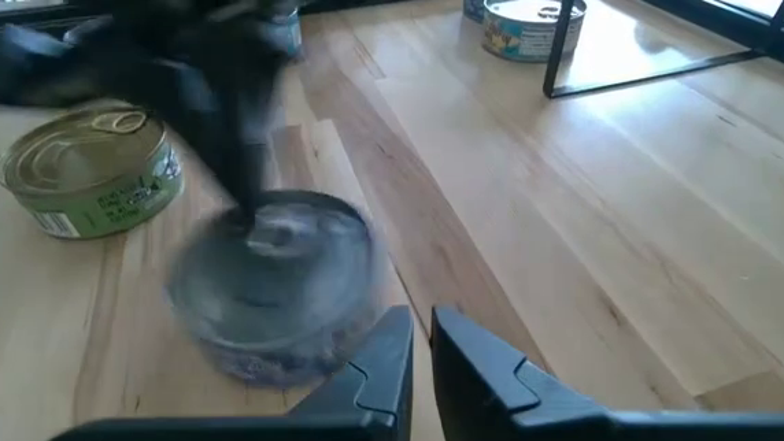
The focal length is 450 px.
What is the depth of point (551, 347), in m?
0.184
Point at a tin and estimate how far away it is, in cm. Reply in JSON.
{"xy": [276, 285], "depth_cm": 17.4}
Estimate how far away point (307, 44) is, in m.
0.415
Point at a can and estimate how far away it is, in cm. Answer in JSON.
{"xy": [88, 170], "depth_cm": 23.0}
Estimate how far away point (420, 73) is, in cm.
36.4
